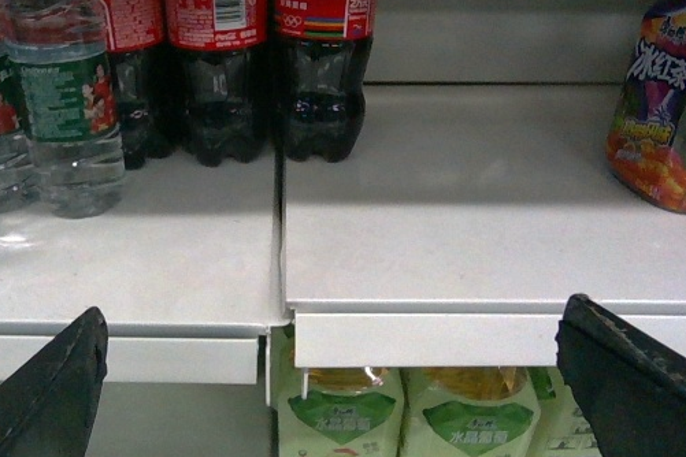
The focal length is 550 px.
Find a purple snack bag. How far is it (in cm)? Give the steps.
Location: (666, 103)
Endpoints: (655, 3), (655, 205)
Size in pixels = 205 - 3 = 202 px
Actual size ≈ 14.2 cm
Depth = focal length · actual size / size in pixels = 550 · 14.2 / 202 = 38.7 cm
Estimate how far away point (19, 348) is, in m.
0.306
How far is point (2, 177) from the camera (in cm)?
38.7
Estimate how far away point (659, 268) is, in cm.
33.6
